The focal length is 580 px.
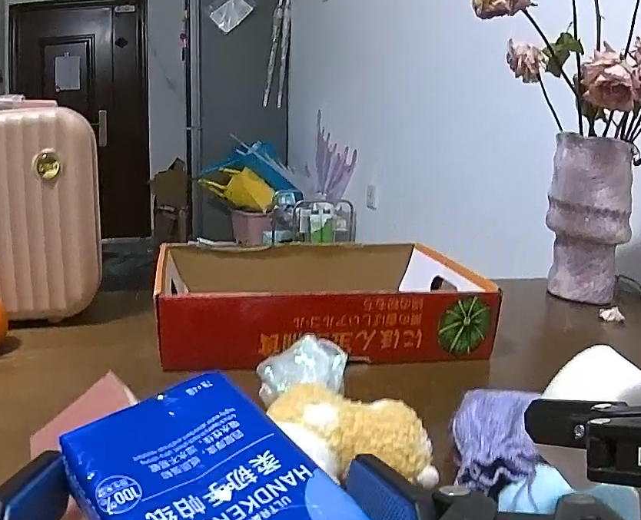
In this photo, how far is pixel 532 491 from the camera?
0.284m

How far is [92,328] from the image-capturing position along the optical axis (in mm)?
576

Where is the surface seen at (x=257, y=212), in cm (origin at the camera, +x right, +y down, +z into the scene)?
(-29.9, -23.1, 276.6)

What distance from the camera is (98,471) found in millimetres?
119

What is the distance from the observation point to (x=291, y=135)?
3147 millimetres

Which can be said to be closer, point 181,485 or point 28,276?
point 181,485

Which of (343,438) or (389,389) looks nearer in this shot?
(343,438)

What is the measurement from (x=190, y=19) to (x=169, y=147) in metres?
1.936

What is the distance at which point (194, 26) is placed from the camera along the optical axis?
9.640 feet

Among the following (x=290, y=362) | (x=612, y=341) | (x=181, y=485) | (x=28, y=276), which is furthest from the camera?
(x=612, y=341)

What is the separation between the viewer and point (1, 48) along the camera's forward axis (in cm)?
393.1

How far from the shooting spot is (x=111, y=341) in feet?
1.792

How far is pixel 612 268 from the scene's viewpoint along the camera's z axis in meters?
0.786

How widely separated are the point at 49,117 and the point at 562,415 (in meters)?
0.530

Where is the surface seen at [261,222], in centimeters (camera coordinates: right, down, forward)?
(-27.8, -18.1, 274.0)

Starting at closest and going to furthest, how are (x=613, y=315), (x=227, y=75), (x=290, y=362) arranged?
(x=290, y=362), (x=613, y=315), (x=227, y=75)

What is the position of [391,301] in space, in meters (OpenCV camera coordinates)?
(0.064, 0.036, 0.512)

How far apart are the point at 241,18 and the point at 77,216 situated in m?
2.776

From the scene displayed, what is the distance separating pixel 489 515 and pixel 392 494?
0.031m

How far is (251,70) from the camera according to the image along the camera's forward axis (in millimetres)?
3093

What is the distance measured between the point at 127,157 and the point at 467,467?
476.8 centimetres

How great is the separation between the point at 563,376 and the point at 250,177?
2674 mm

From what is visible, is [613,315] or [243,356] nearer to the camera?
[243,356]
